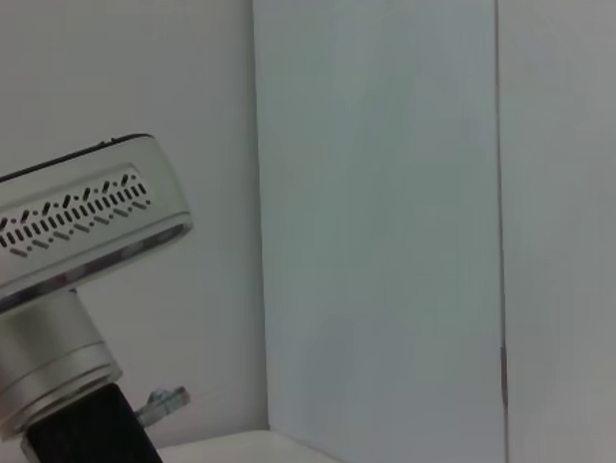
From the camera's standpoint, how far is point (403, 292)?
72.1cm

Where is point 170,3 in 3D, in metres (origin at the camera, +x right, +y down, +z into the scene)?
(-0.152, -0.252, 0.922)

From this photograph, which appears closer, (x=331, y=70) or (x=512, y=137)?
(x=512, y=137)

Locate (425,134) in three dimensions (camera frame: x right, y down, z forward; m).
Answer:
(0.097, -0.081, 0.682)

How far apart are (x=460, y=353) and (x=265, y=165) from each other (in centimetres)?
36.5

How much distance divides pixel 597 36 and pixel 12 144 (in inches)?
22.77

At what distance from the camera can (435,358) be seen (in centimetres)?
69.2

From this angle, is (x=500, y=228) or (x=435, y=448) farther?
(x=435, y=448)

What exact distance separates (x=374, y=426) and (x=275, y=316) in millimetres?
207

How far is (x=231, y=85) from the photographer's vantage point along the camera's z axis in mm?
956

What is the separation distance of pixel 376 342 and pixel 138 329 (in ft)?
0.943

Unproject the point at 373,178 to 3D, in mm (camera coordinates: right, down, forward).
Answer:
(60, -49, 749)

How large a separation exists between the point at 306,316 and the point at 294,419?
0.407 feet

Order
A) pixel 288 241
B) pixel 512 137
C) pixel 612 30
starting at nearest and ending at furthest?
pixel 612 30 < pixel 512 137 < pixel 288 241

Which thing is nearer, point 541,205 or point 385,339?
point 541,205

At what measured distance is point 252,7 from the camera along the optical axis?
957mm

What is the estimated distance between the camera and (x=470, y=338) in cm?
65.1

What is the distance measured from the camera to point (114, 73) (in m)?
0.894

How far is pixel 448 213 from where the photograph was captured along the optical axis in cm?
66.3

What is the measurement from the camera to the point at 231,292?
96.2 cm

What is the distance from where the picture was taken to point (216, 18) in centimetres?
94.6

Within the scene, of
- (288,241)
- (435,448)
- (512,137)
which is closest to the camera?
(512,137)

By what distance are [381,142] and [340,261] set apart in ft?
0.440
